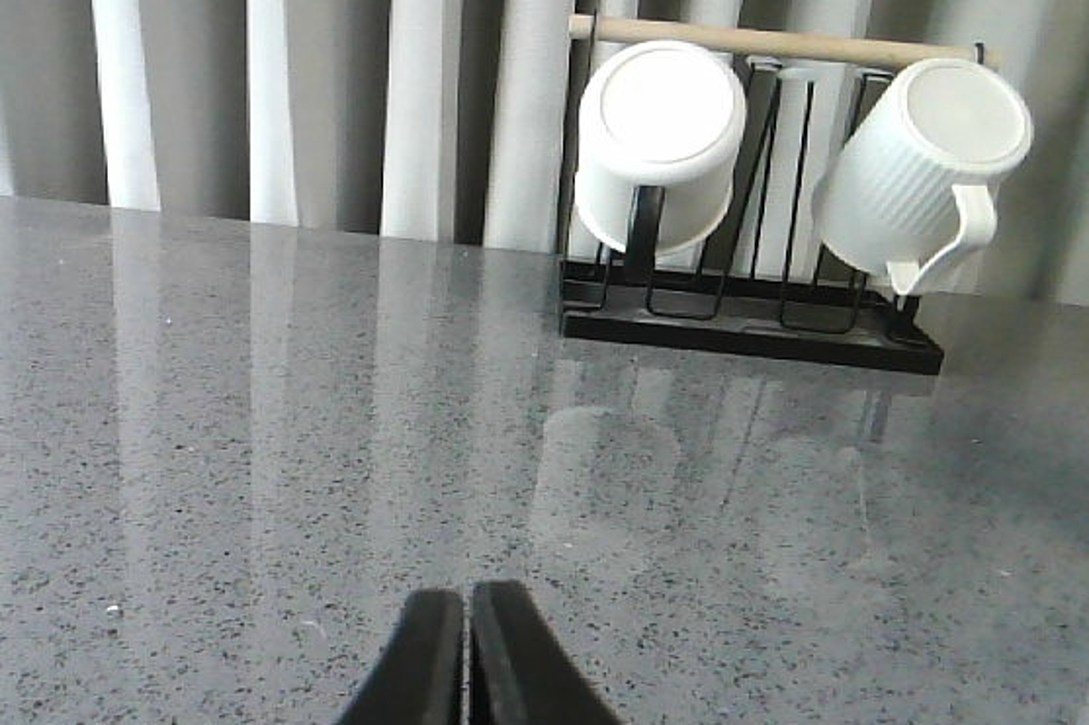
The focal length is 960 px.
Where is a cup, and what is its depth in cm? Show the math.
Position in the image: (904, 208)
Endpoints: (861, 126), (995, 220)
Span in the image = √((995 − 861)² + (220 − 126)²) = 164 px
True span ≈ 8.9 cm
Distance = focal length × true span / span in the image = 960 × 8.9 / 164 = 52.1 cm
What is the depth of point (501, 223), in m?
0.769
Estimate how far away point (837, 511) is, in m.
0.398
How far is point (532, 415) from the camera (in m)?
0.463
